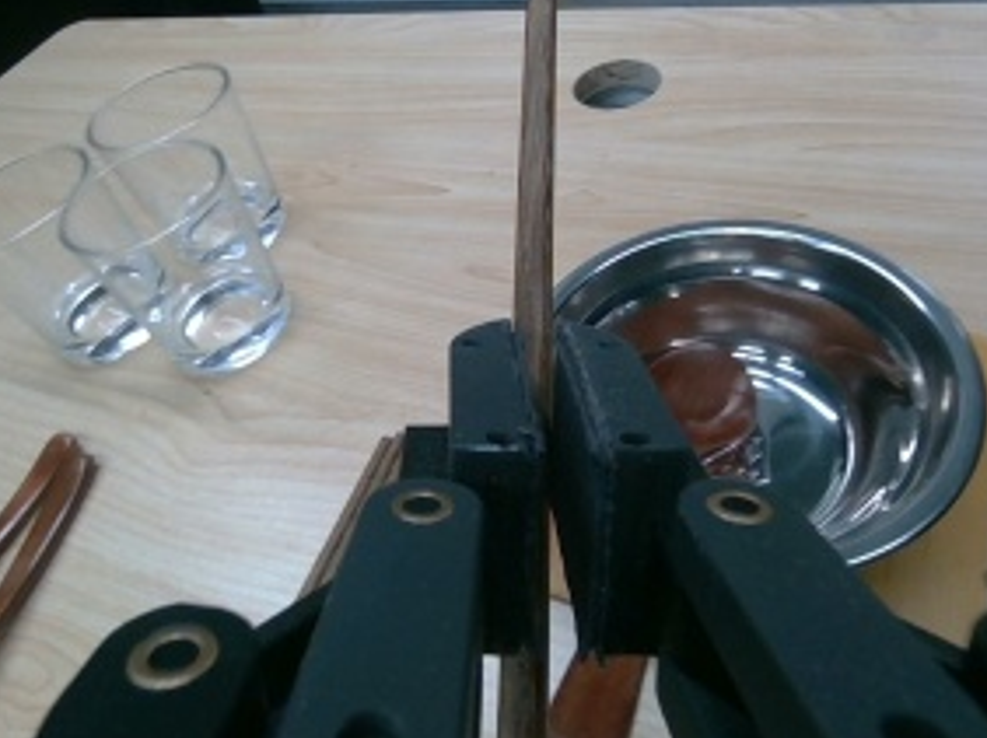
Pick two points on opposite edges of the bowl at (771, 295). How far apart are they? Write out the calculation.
Actual size ≈ 12.6 cm
Edge pixels: (671, 228), (945, 508)
Size in the image = sqrt((945 - 671)^2 + (508 - 228)^2) = 392 px
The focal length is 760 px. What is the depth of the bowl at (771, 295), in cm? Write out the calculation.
Depth = focal length * actual size / size in the image = 760 * 12.6 / 392 = 24.4 cm
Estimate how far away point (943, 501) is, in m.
0.19
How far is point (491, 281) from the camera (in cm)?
35.3
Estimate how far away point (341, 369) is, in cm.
33.9
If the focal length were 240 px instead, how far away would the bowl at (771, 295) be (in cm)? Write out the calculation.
Depth = focal length * actual size / size in the image = 240 * 12.6 / 392 = 7.7 cm
